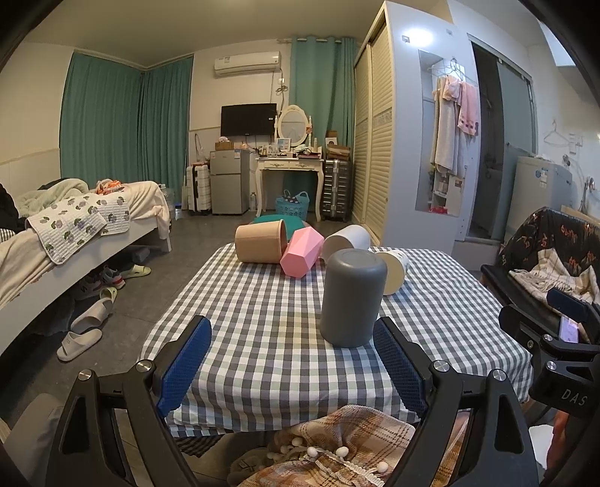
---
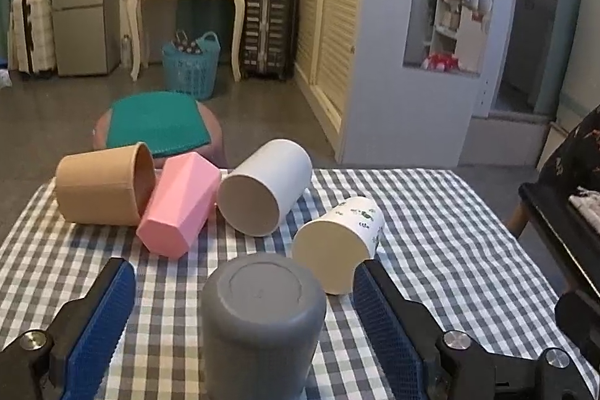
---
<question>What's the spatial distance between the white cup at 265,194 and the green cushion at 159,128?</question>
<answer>41.0 centimetres</answer>
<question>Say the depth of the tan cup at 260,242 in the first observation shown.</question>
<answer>41.0 centimetres</answer>
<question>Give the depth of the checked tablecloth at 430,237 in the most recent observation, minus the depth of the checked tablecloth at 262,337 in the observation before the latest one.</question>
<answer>11.5 centimetres</answer>
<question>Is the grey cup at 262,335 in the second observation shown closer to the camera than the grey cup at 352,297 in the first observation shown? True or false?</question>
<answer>true</answer>
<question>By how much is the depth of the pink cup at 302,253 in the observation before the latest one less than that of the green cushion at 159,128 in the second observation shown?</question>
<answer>31.9 centimetres</answer>
